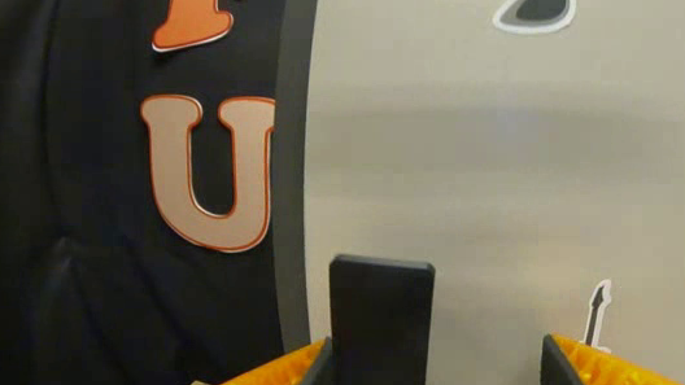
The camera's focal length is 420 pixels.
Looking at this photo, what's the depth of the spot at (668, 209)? About 0.117 meters.
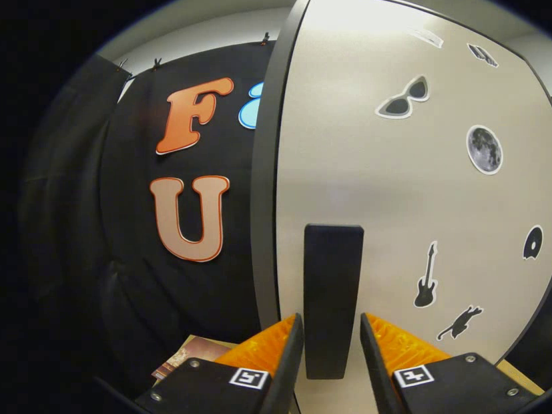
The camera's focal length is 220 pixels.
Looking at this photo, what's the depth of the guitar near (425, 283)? About 0.118 meters.
